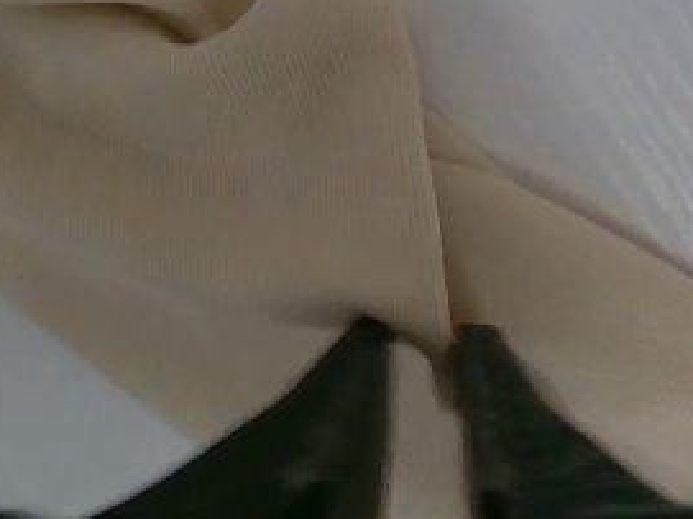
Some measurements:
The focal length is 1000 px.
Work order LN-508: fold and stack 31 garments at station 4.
**distance from camera to the cloth at column 147, row 154?**
around 169 mm

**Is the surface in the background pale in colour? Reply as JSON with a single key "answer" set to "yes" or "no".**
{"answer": "yes"}

**Estimate depth: the point at column 175, row 16.**
around 160 mm

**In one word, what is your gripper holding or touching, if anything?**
Fabric

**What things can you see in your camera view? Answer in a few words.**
Beige fabric, black gripper fingers, whitish surface

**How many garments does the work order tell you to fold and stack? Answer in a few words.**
31 garments

